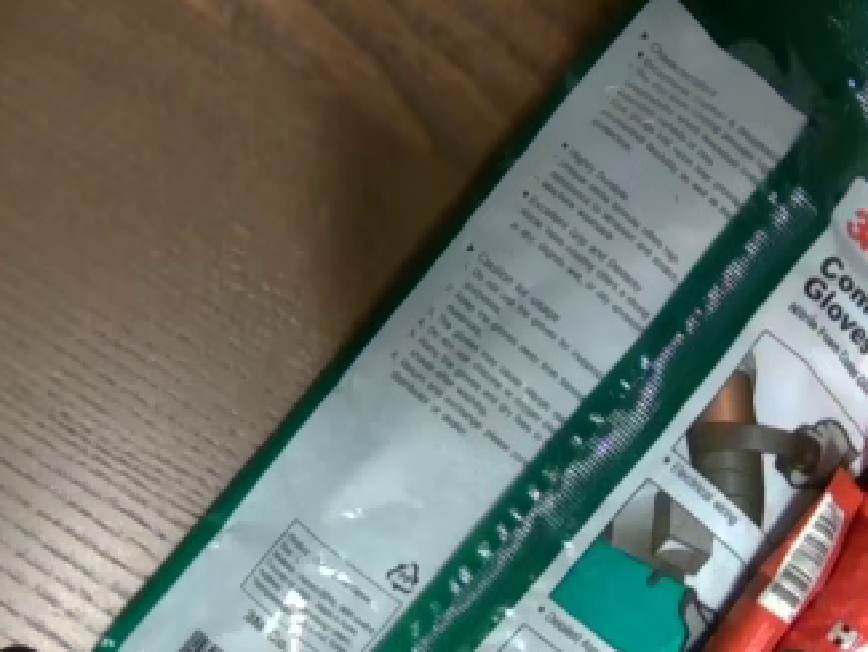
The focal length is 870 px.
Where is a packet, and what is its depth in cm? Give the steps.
Location: (791, 217)
Edges: (392, 299), (714, 612)
Size in pixels = √((714 − 392)² + (612 − 299)²) = 449 px
True size ≈ 11.4 cm
Depth = focal length × true size ÷ size in pixels = 870 × 11.4 ÷ 449 = 22.1 cm
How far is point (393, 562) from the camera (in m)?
0.213
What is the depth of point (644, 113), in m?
0.212
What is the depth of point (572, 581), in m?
0.216
